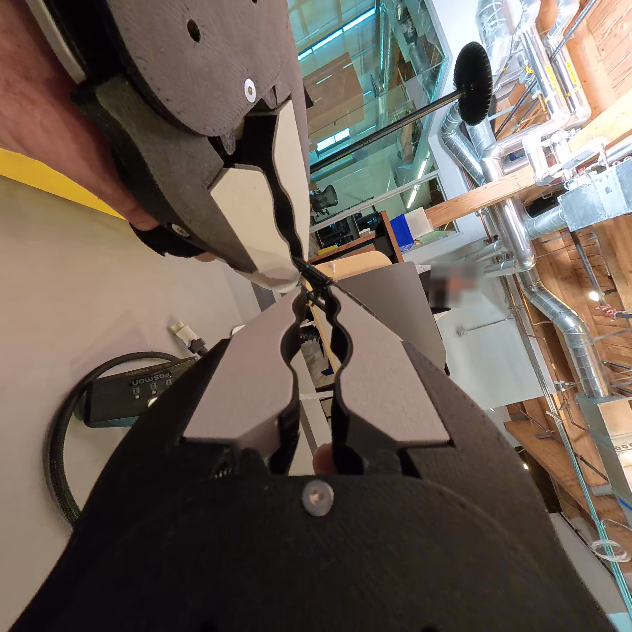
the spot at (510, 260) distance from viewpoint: 119 in
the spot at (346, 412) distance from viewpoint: 3 in
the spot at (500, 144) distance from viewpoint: 107 in
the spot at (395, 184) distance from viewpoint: 191 in
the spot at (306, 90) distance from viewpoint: 131 in
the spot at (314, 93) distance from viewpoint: 131 in
